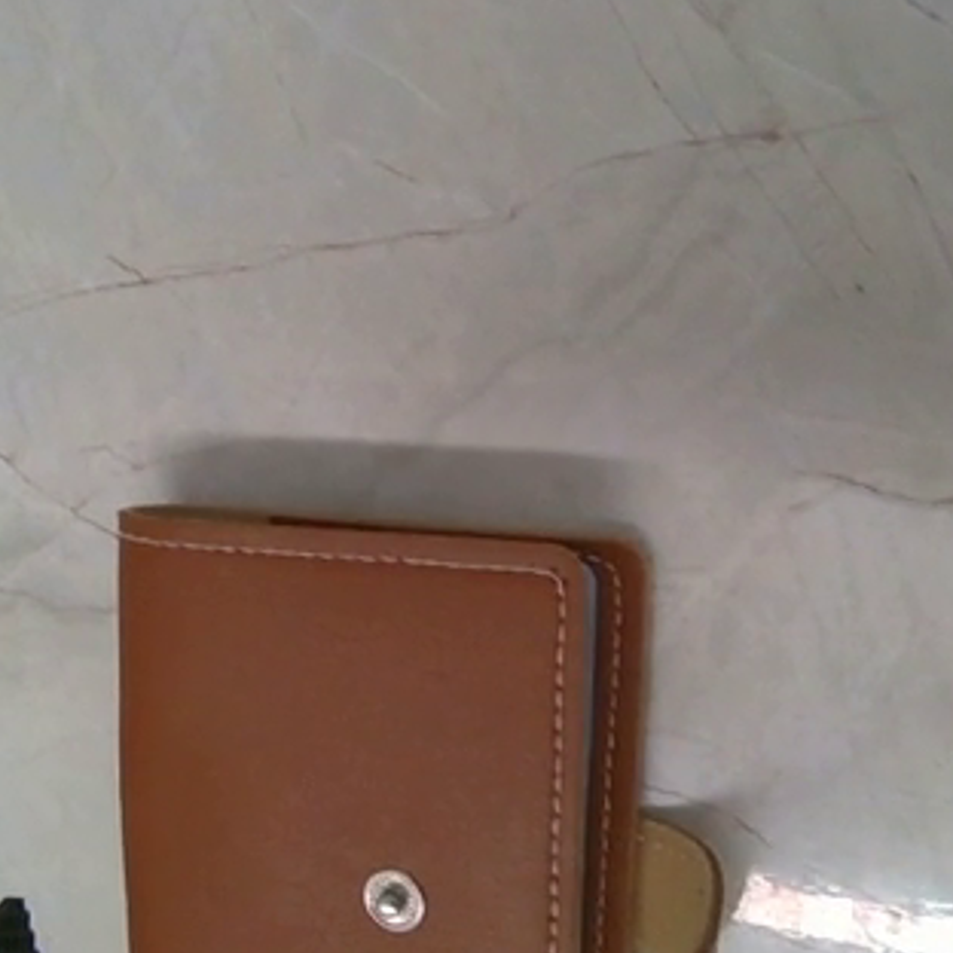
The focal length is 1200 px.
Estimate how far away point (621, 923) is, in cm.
17.1
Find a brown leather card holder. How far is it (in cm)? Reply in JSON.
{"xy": [398, 875], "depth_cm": 16.8}
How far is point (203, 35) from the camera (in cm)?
17.8
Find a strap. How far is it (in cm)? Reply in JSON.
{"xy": [676, 896], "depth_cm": 17.3}
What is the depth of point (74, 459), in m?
0.195
